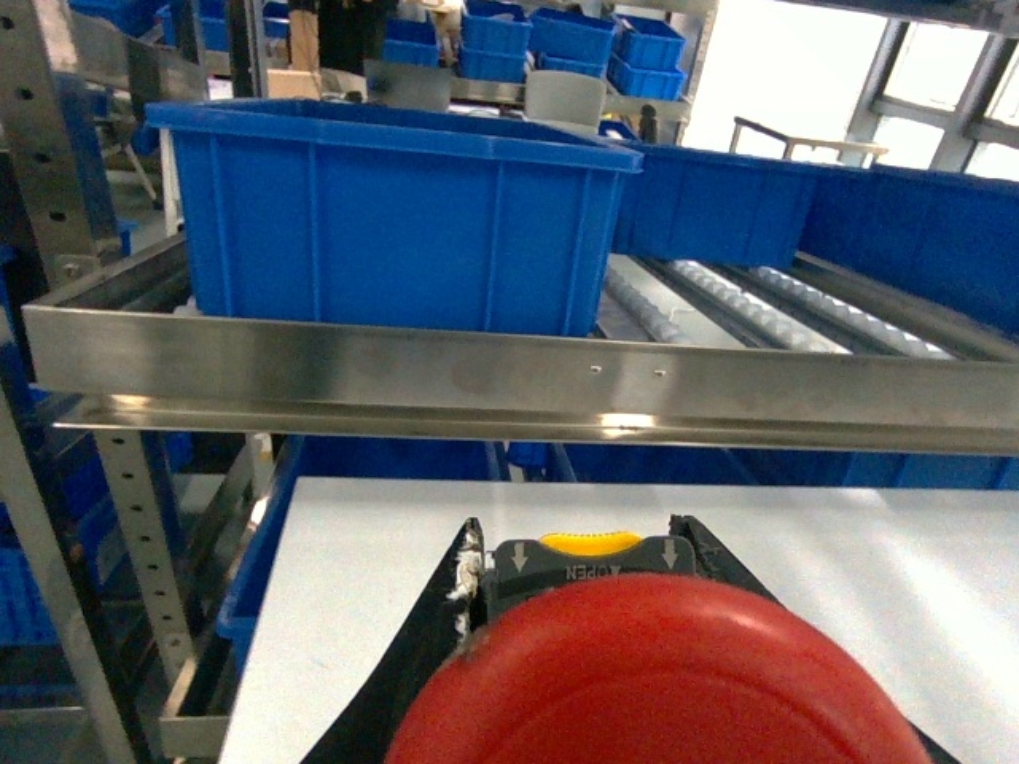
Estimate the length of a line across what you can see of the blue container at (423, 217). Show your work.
Physical size ≈ 31.4 cm
Edge pixels: (184, 203), (610, 229)
Size in the image = sqrt((610 - 184)^2 + (229 - 203)^2) = 427 px
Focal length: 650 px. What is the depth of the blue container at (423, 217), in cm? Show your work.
Depth = focal length * physical size / size in the image = 650 * 31.4 / 427 = 47.8 cm
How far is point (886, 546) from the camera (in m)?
0.635
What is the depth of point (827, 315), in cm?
86.8
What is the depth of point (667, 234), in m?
1.026
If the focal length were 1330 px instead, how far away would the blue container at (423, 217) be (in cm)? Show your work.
Depth = focal length * physical size / size in the image = 1330 * 31.4 / 427 = 97.8 cm
